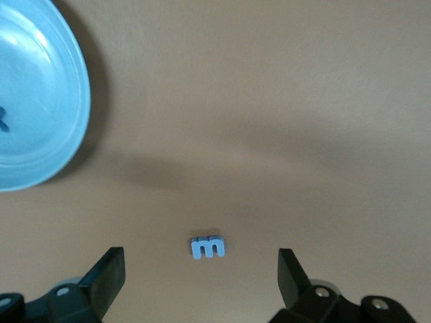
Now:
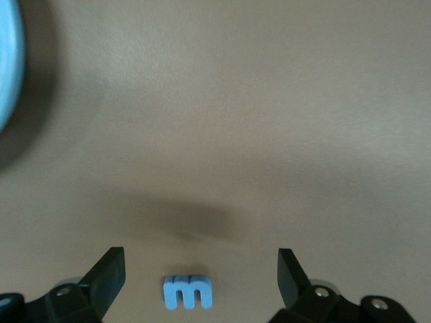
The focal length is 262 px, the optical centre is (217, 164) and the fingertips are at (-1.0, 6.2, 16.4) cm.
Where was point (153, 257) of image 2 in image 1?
[182, 225]
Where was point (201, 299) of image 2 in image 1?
[217, 251]
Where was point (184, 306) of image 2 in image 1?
[206, 256]
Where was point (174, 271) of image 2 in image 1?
[197, 234]
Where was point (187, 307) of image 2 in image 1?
[208, 256]
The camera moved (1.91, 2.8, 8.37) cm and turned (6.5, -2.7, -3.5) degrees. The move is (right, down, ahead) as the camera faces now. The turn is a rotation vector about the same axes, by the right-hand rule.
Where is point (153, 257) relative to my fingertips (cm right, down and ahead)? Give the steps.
Match in image 1: (182, 225)
Lens distortion: small
With the camera's turn undone = (182, 225) rotated by (-6.5, 2.7, 3.5) degrees = (189, 255)
Disparity in x = 189 − 153 = 36 px
Pixels from centre = 189 − 217 = -28 px
Depth = (focal length × move right − pixels from centre × move ahead) ÷ disparity = (262 × 1.91 − (-28) × 8.37) ÷ 36 = (500.42 − (-234.36)) ÷ 36 = 734.78 ÷ 36 = 20.4 cm
Right of the camera = (x − centre x) × depth ÷ focal length = (153 − 217) × 20.4 ÷ 262 = -5.0 cm
Down from the camera = (y − centre y) × depth ÷ focal length = (257 − 164) × 20.4 ÷ 262 = 7.2 cm
Offset = (right, down, depth) − fingertips = (-5.0, 7.2, 20.4) − (-1.0, 6.2, 16.4) = (-4.0, 1.0, 4.0) cm
Between the fingers? no
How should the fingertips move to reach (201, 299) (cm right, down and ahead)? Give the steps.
Match in image 1: (217, 251)
Lens distortion: small
With the camera's turn undone = (217, 251) rotated by (-6.5, 2.7, 3.5) degrees = (223, 286)
Disparity in x = 223 − 201 = 22 px
Pixels from centre = 223 − 217 = 6 px
Depth = (focal length × move right − pixels from centre × move ahead) ÷ disparity = (262 × 1.91 − 6 × 8.37) ÷ 22 = (500.42 − 50.22) ÷ 22 = 450.2 ÷ 22 = 20.5 cm
Right of the camera = (x − centre x) × depth ÷ focal length = (201 − 217) × 20.5 ÷ 262 = -1.3 cm
Down from the camera = (y − centre y) × depth ÷ focal length = (299 − 164) × 20.5 ÷ 262 = 10.6 cm
Offset = (right, down, depth) − fingertips = (-1.3, 10.6, 20.5) − (-1.0, 6.2, 16.4) = (-0.3, 4.4, 4.1) cm
Between the fingers? no
